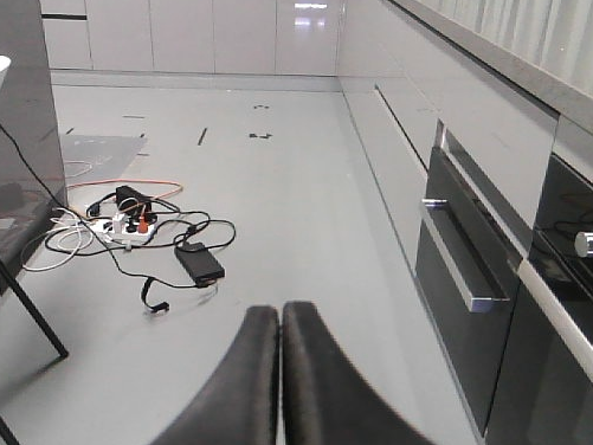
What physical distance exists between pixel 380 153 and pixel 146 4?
208.7 centimetres

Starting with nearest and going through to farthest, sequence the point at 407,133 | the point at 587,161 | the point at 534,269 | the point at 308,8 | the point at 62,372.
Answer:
the point at 587,161
the point at 534,269
the point at 62,372
the point at 407,133
the point at 308,8

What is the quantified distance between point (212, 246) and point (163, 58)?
2168 millimetres

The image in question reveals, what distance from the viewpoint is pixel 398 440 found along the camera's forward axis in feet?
0.238

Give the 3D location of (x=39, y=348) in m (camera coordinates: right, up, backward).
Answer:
(-0.660, -0.324, -1.513)

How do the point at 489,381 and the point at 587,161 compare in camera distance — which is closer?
the point at 587,161

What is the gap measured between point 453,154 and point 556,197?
50.7 cm

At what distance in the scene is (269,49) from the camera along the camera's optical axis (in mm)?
3711

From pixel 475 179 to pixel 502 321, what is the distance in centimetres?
28.3

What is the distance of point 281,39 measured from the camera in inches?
144.78

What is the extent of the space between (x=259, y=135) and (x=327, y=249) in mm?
1194

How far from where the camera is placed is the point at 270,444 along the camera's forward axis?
0.248 feet

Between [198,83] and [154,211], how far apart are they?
1.837m

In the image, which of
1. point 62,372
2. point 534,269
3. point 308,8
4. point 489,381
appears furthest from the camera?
point 308,8

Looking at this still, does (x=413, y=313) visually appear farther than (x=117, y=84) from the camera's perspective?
No

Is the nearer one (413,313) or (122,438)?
(122,438)

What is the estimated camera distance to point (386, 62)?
2.108 meters

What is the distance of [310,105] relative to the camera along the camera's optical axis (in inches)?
140.00

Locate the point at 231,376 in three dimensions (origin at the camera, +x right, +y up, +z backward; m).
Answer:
(-0.010, -0.023, -0.088)

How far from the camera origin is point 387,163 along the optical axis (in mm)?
2177

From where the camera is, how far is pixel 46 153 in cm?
198.7

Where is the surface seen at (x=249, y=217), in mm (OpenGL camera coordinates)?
(-180, 20, -2215)

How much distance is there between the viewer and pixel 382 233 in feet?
6.991
